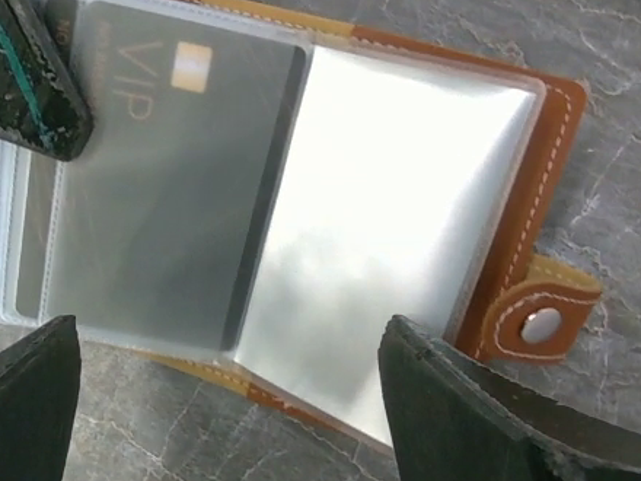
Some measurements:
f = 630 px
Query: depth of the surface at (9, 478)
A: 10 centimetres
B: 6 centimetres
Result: A: 10 centimetres
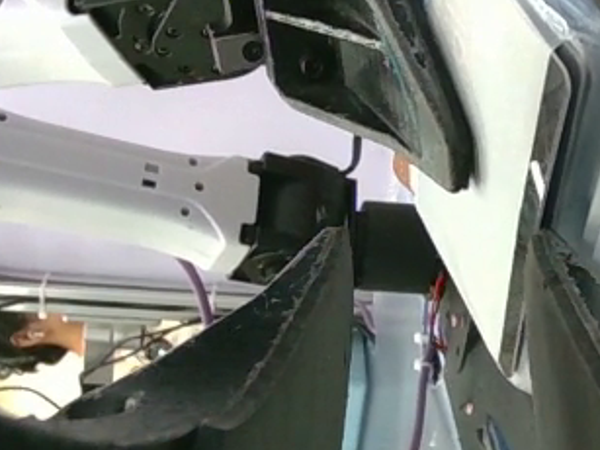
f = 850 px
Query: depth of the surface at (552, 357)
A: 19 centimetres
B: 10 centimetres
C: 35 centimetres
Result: B: 10 centimetres
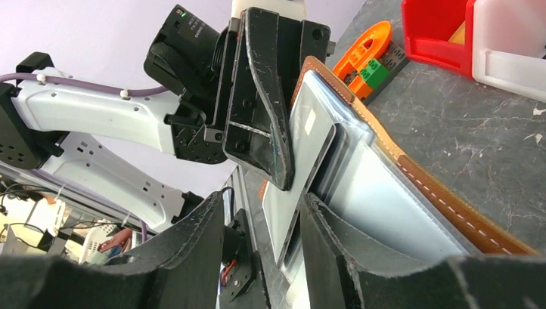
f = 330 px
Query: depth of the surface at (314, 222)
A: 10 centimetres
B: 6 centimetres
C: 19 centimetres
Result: A: 10 centimetres
